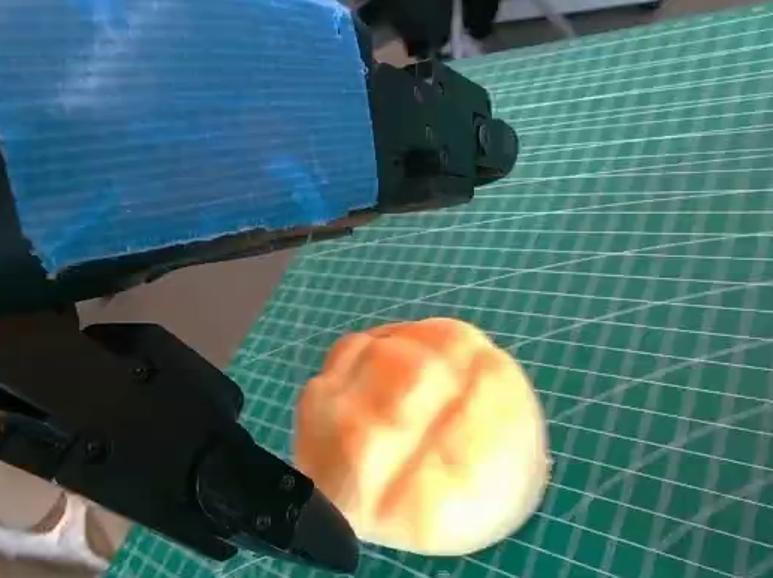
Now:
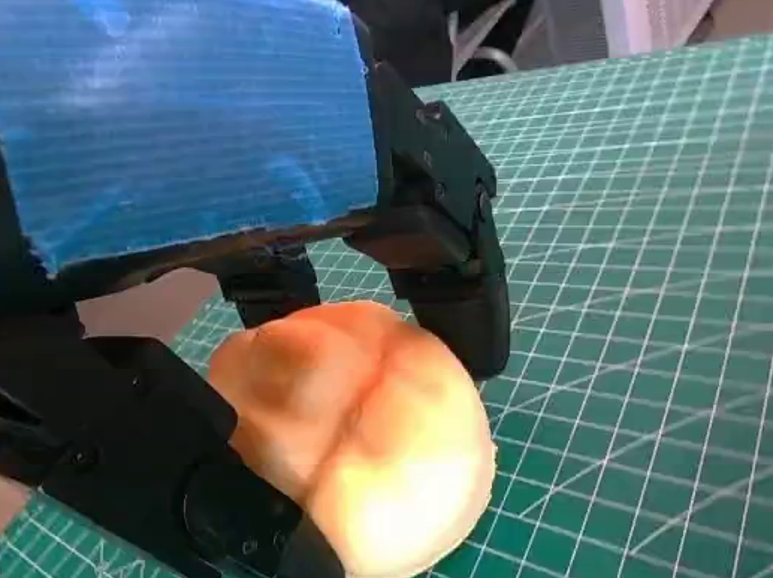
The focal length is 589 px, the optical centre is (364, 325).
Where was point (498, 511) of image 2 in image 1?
[545, 516]
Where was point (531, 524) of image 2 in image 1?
[574, 527]
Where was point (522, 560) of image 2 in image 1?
[568, 558]
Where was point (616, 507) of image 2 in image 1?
[643, 511]
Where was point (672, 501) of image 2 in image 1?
[687, 505]
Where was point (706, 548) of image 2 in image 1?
[718, 547]
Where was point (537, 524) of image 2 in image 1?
[579, 527]
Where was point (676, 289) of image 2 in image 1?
[692, 301]
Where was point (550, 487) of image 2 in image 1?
[589, 494]
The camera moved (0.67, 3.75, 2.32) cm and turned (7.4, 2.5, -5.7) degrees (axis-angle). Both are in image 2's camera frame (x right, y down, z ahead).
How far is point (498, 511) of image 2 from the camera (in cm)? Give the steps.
In image 1: (545, 516)
Lens distortion: small
With the camera's turn undone = (545, 516) rotated by (-7.4, -2.5, 5.7) degrees = (502, 618)
Shift in y = 618 - 511 = 107 px
Pixels from centre = 618 - 325 = 293 px
Depth = (focal length · move down - pixels from centre · move ahead) / shift = (589 · 3.75 - 293 · 2.32) / 107 = (2208.75 - 679.76) / 107 = 1528.99 / 107 = 14.3 cm
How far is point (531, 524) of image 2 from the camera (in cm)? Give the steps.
In image 1: (574, 527)
Lens distortion: small
With the camera's turn undone = (574, 527) rotated by (-7.4, -2.5, 5.7) degrees = (531, 633)
Shift in y = 633 - 524 = 109 px
Pixels from centre = 633 - 325 = 308 px
Depth = (focal length · move down - pixels from centre · move ahead) / shift = (589 · 3.75 - 308 · 2.32) / 109 = (2208.75 - 714.56) / 109 = 1494.19 / 109 = 13.7 cm
